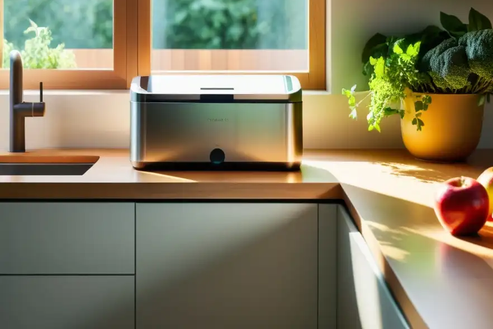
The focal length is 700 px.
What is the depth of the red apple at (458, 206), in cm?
123.2
